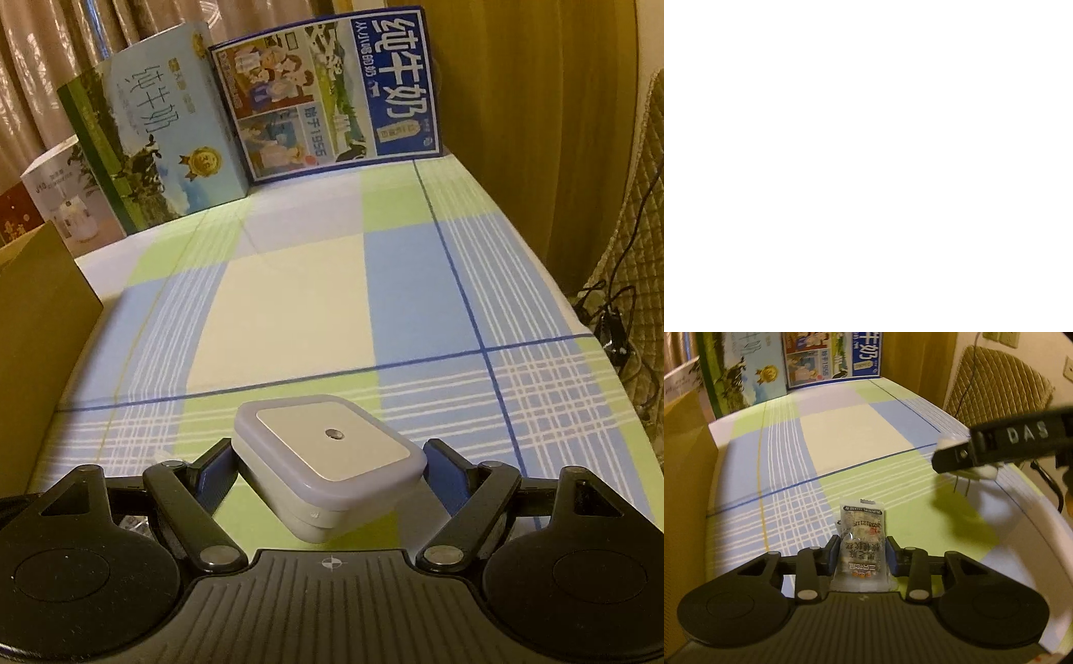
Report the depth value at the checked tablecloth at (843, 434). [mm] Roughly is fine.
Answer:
290
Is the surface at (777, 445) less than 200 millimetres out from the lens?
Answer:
No
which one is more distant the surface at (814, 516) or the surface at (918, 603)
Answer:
surface at (814, 516)
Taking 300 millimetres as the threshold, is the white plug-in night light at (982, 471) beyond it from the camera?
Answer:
No
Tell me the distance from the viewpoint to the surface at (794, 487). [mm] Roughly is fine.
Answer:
215
